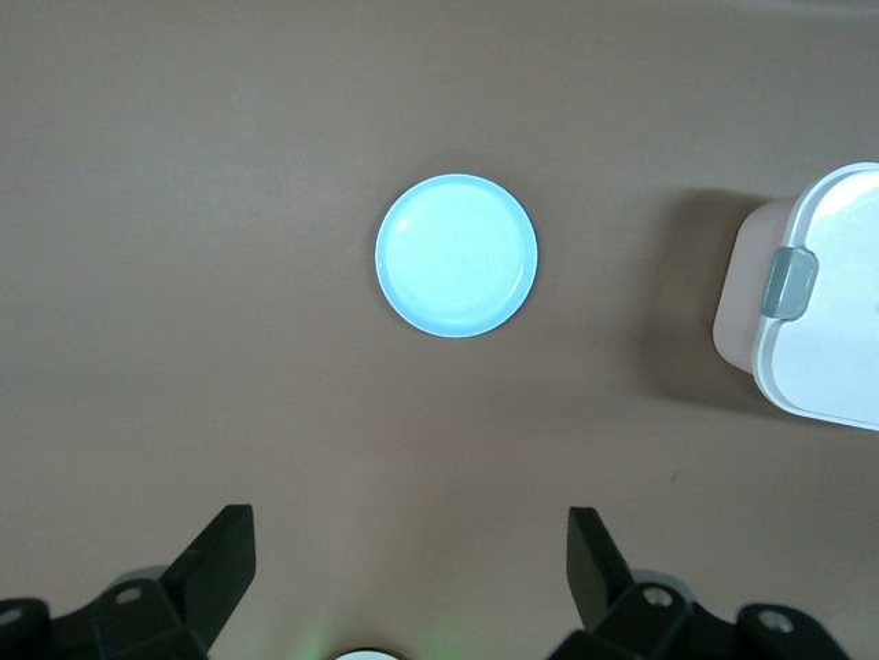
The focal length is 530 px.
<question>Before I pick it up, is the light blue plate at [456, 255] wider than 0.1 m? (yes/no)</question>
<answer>yes</answer>
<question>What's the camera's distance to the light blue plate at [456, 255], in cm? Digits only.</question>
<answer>62.0</answer>
